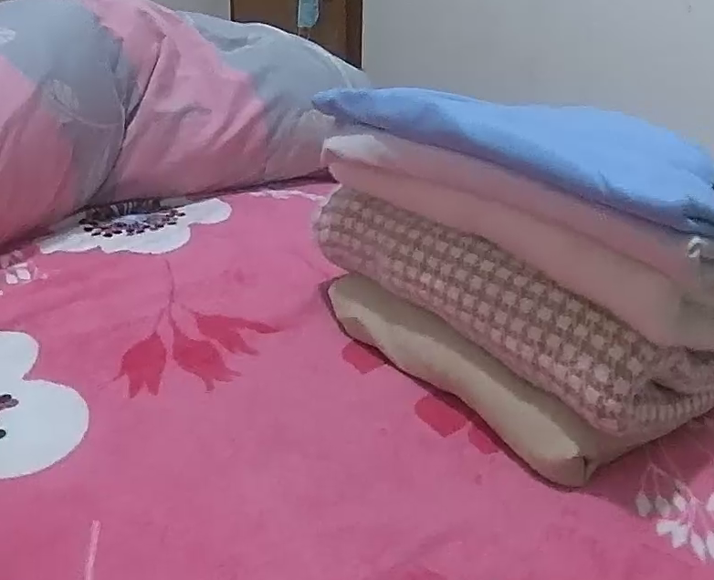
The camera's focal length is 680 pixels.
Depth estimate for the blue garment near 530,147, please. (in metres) 0.355 m
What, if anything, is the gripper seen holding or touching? Nothing; no gripper is visible
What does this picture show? A stack of neatly folded fabric items sits on a bed with a pink floral cover, with a bunched-up pink and grey quilt behind it.
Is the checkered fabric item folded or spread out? The checkered item is folded.
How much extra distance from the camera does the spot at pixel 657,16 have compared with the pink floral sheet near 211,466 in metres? 0.824 m
